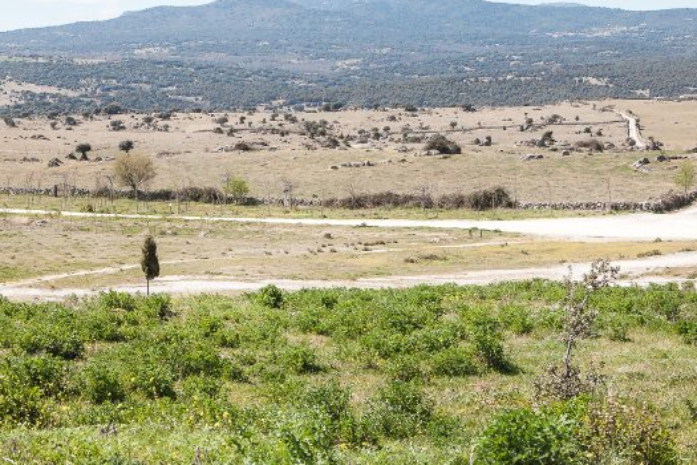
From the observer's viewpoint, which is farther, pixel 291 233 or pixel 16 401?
pixel 291 233

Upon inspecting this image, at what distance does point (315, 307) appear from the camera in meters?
25.3

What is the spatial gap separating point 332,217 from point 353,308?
52.1 meters

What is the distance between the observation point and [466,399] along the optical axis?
48.3 ft

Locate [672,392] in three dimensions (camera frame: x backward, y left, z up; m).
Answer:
(-14.80, -6.10, -3.02)

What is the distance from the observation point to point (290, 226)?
68.6 metres

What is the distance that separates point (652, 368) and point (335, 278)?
2566cm

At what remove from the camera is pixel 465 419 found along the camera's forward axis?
13000 millimetres

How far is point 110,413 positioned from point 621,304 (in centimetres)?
1788

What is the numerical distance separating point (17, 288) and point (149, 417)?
28.1 m

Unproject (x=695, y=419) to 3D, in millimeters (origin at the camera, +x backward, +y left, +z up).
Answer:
(-12464, -5515, -2972)

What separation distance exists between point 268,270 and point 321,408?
33.7 meters

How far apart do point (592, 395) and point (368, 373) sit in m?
6.34

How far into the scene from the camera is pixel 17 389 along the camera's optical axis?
13371mm

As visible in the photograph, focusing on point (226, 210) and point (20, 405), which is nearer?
point (20, 405)

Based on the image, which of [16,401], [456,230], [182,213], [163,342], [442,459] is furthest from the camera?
[182,213]

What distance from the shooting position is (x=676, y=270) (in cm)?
4075

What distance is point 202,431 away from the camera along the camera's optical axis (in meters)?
11.5

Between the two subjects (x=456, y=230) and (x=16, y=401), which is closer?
(x=16, y=401)

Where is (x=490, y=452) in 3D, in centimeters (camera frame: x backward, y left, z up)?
(-803, -143, -221)

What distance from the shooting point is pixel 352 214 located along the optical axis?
77.8 meters

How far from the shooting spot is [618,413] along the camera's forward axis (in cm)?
964

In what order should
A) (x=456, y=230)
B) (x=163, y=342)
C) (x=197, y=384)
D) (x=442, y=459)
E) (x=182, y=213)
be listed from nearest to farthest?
(x=442, y=459)
(x=197, y=384)
(x=163, y=342)
(x=456, y=230)
(x=182, y=213)
